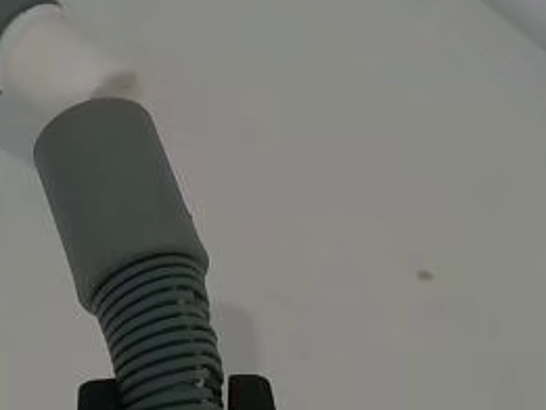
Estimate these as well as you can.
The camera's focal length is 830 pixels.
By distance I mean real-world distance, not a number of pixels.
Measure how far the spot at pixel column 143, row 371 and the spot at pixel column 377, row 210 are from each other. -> The spot at pixel column 377, row 210 lies at a distance from the spot at pixel column 143, row 371 of about 182 mm.
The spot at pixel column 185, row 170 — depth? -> Seen from the camera, the spot at pixel column 185, row 170 lies at a depth of 320 mm.
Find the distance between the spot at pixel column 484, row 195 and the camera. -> In this image, the depth of the spot at pixel column 484, row 195 is roughly 339 mm.
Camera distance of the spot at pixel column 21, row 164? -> The spot at pixel column 21, row 164 has a depth from the camera of 308 mm.
